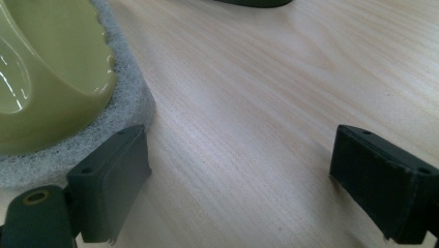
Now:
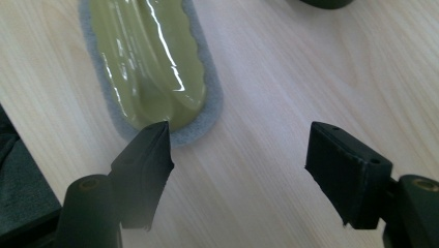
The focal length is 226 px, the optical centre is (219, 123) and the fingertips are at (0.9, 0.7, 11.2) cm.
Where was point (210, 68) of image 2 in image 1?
[123, 54]
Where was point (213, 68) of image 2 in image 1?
[128, 55]
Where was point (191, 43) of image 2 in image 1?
[96, 29]
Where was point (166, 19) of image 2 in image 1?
[63, 6]
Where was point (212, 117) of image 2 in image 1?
[124, 114]
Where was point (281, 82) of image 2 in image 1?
[234, 77]
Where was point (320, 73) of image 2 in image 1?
[282, 62]
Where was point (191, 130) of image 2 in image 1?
[85, 138]
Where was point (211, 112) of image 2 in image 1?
[122, 107]
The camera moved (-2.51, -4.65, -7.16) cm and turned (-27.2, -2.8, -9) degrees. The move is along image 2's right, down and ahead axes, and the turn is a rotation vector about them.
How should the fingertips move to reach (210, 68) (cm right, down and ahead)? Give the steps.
Same point in image 1: (123, 54)
Lens distortion: small
With the camera's turn undone = (123, 54) rotated by (27.2, 2.8, 9) degrees = (131, -114)
Parallax in y = -114 - 68 = -182 px
Pixels from centre = -114 - 123 = -237 px
Depth = (focal length · move down - pixels from centre · move ahead) / parallax = (226 · (-4.65) - (-237) · (-7.16)) / (-182) = (-1050.9 - 1696.92) / (-182) = -2747.82 / (-182) = 15.1 cm
Right of the camera = (x - centre x) · depth / focal length = (210 - 219) · 15.1 / 226 = -0.6 cm
Down from the camera = (y - centre y) · depth / focal length = (68 - 123) · 15.1 / 226 = -3.7 cm
From the fingertips = (right, down, depth) - fingertips = (-0.6, -3.7, 15.1) - (0.9, 0.7, 11.2) = (-1.5, -4.4, 3.9) cm
Between the fingers? no
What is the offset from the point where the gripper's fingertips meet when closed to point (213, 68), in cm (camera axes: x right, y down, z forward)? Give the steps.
Same point in image 1: (128, 55)
Lens distortion: small
With the camera's turn undone = (128, 55) rotated by (27.2, 2.8, 9) degrees = (138, -111)
Parallax in y = -111 - 68 = -179 px
Pixels from centre = -111 - 123 = -234 px
Depth = (focal length · move down - pixels from centre · move ahead) / parallax = (226 · (-4.65) - (-234) · (-7.16)) / (-179) = (-1050.9 - 1675.44) / (-179) = -2726.34 / (-179) = 15.2 cm
Right of the camera = (x - centre x) · depth / focal length = (213 - 219) · 15.2 / 226 = -0.4 cm
Down from the camera = (y - centre y) · depth / focal length = (68 - 123) · 15.2 / 226 = -3.7 cm
From the fingertips = (right, down, depth) - fingertips = (-0.4, -3.7, 15.2) - (0.9, 0.7, 11.2) = (-1.3, -4.4, 4.0) cm
Between the fingers? no
